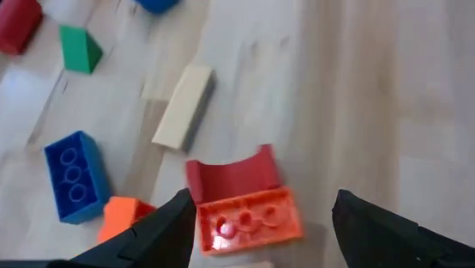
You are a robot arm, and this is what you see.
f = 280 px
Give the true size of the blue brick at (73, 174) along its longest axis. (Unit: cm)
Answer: 6.7 cm
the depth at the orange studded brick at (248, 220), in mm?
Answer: 178 mm
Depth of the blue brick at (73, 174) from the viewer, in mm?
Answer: 208 mm
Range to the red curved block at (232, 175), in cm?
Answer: 20.0 cm
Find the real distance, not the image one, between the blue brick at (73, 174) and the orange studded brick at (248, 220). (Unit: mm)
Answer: 137 mm
